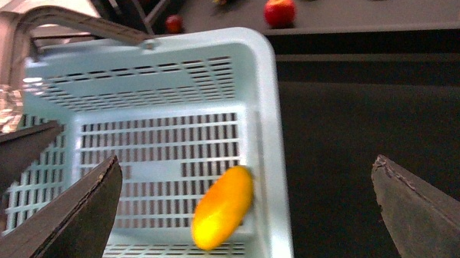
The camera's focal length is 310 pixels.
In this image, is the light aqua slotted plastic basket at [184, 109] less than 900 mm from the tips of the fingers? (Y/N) Y
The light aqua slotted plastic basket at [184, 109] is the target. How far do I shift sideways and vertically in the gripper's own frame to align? 59 mm to the left, 207 mm down
